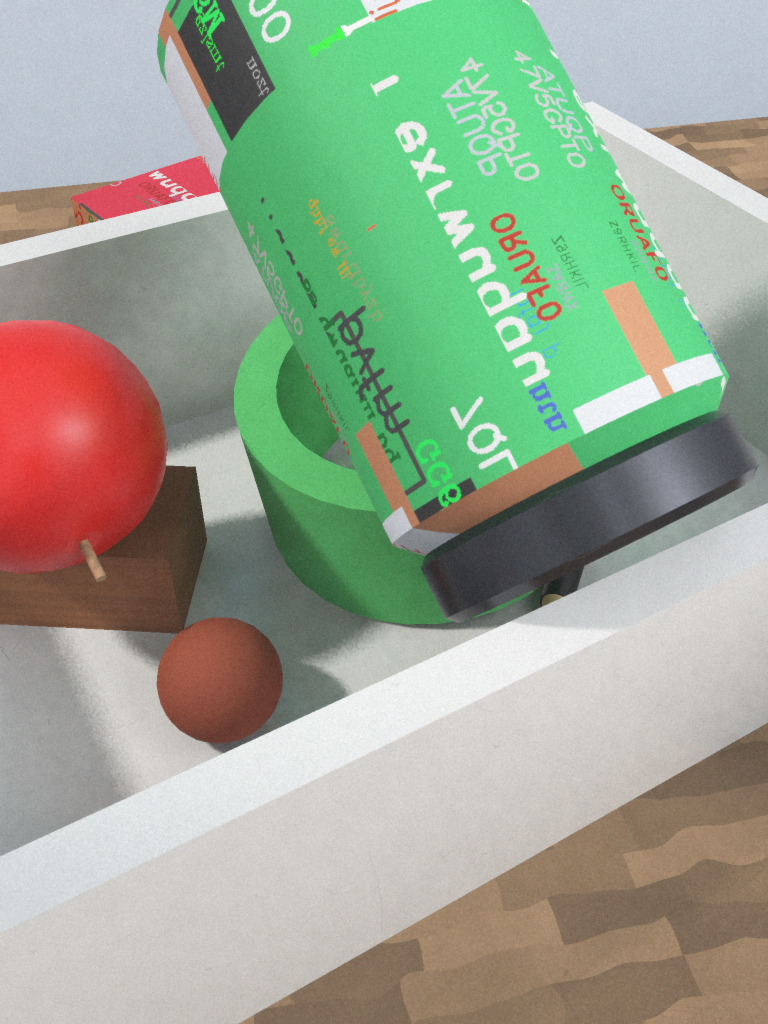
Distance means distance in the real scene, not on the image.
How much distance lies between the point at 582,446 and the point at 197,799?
0.086m

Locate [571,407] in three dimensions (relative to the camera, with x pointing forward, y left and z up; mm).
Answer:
(175, -32, 18)

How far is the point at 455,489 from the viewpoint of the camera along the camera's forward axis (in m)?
0.182

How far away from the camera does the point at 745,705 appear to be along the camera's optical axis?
25.1 centimetres

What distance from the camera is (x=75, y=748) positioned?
256 mm

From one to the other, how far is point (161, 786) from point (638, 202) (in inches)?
10.59

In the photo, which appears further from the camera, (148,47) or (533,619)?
(148,47)

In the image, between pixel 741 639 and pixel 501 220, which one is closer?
pixel 501 220

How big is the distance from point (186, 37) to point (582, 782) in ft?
0.573

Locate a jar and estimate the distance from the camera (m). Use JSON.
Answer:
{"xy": [459, 279], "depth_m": 0.178}

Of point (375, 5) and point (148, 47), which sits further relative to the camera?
point (148, 47)

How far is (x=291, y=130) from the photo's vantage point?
18.8 cm

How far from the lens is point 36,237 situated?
0.977 feet

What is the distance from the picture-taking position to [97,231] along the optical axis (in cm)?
30.0

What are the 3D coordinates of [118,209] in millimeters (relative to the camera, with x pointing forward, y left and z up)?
(412, 106, 121)

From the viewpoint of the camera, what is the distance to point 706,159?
0.511 m

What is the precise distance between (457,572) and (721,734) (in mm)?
104

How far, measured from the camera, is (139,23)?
657 millimetres
